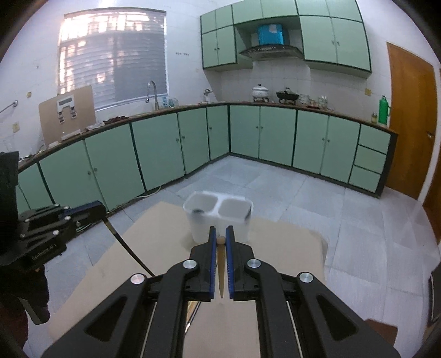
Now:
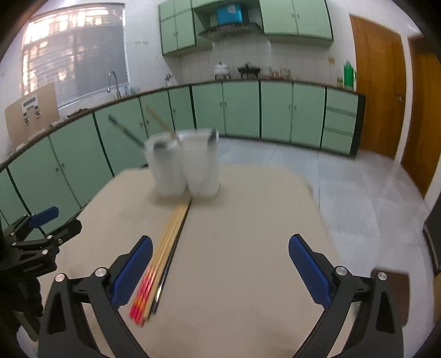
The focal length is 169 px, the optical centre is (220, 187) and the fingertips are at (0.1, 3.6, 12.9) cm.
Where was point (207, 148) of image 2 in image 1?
[244, 221]
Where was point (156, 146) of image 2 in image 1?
[196, 211]
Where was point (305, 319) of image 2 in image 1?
out of view
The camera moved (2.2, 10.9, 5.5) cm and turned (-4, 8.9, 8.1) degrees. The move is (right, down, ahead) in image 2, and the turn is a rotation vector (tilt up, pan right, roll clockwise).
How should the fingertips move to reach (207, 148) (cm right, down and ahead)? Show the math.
In image 1: (244, 221)
Lens distortion: small
Without the rotation = (244, 221) rotated by (4, -8.9, -8.1) degrees = (221, 207)
Disparity in y = 207 − 148 = 59 px
Pixels from centre = 207 − 187 = 20 px
Depth = (focal length × move down − pixels from centre × move ahead) ÷ disparity = (169 × 10.9 − 20 × 5.5) ÷ 59 = (1842.1 − 110) ÷ 59 = 1732.1 ÷ 59 = 29.4 cm
Right of the camera = (x − centre x) × depth ÷ focal length = (207 − 220) × 29.4 ÷ 169 = -2.3 cm
Down from the camera = (y − centre y) × depth ÷ focal length = (148 − 187) × 29.4 ÷ 169 = -6.8 cm
Offset = (right, down, depth) − fingertips = (-2.3, -6.8, 29.4) − (0.1, 3.6, 12.9) = (-2.4, -10.4, 16.5) cm
Is that point where the fingertips would close? no
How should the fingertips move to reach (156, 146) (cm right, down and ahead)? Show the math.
In image 1: (196, 211)
Lens distortion: small
Without the rotation = (196, 211) rotated by (4, -8.9, -8.1) degrees = (172, 205)
Disparity in y = 205 − 146 = 59 px
Pixels from centre = 205 − 187 = 18 px
Depth = (focal length × move down − pixels from centre × move ahead) ÷ disparity = (169 × 10.9 − 18 × 5.5) ÷ 59 = (1842.1 − 99) ÷ 59 = 1743.1 ÷ 59 = 29.5 cm
Right of the camera ≈ -12.0 cm
Down from the camera ≈ -7.7 cm
Offset = (right, down, depth) − fingertips = (-12.0, -7.7, 29.5) − (0.1, 3.6, 12.9) = (-12.1, -11.3, 16.6) cm
Is that point where the fingertips would close? no
